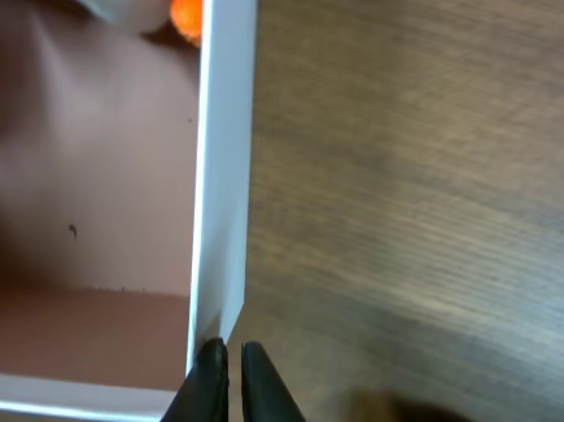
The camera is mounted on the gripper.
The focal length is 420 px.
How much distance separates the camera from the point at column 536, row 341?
173 millimeters.
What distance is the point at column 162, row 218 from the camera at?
173 millimeters.
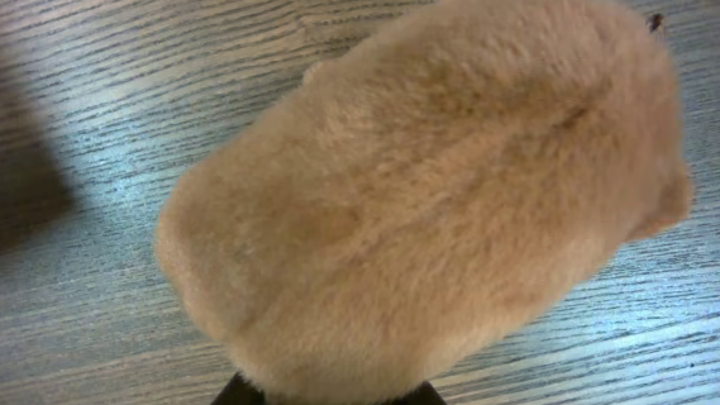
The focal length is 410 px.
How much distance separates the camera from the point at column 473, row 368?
152 millimeters.
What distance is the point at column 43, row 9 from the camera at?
127 millimeters.
